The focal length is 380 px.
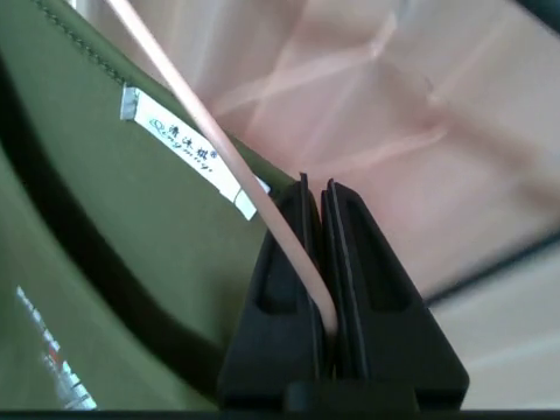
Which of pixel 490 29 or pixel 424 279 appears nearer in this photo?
pixel 490 29

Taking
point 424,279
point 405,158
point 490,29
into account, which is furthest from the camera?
point 424,279

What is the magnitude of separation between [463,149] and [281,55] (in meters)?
0.284

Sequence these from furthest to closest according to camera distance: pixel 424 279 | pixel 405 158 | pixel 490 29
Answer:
pixel 424 279 → pixel 405 158 → pixel 490 29

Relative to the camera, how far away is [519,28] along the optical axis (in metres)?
0.384

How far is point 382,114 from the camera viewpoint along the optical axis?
1.705 ft

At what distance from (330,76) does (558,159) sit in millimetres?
328

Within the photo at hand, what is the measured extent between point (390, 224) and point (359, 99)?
26.8 cm

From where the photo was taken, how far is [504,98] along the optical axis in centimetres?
44.8

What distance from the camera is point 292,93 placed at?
54.0cm

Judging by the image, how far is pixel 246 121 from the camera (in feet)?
1.979

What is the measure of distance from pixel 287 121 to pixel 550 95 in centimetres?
33.9

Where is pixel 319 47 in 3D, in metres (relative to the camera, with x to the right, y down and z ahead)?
(0.049, -0.204, 0.474)

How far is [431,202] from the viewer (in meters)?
0.625

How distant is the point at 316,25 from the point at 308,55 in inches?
1.60

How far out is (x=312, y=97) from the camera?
0.535 meters

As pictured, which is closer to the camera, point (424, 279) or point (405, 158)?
point (405, 158)

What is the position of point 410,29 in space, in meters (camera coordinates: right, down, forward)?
(0.148, -0.205, 0.425)

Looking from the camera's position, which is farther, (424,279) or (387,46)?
(424,279)

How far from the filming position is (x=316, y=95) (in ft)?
1.737

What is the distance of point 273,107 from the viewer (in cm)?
56.6

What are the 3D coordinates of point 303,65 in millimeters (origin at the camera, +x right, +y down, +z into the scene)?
(32, -191, 500)

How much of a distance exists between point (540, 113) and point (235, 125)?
424mm
